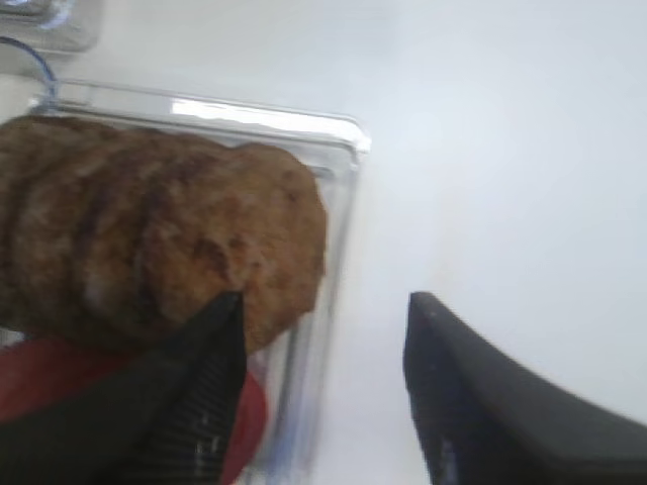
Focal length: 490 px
[INFO] pixel (x=263, y=264)/pixel (x=414, y=264) closer to camera: Pixel (x=263, y=264)
[INFO] Euclidean pixel (x=607, y=453)–pixel (x=263, y=264): 0.168m
[INFO] pixel (x=411, y=101) z-depth: 0.249m
